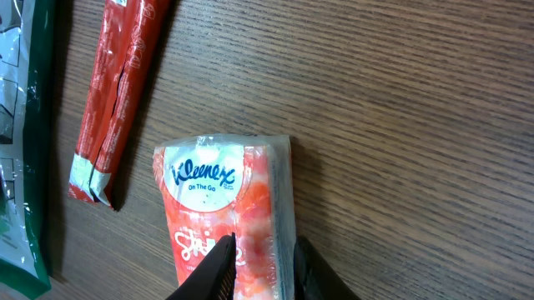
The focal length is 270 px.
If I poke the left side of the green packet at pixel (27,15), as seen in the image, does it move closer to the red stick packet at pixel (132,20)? yes
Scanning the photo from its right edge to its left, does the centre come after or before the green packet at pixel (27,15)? before
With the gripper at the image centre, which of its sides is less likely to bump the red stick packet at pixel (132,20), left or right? right
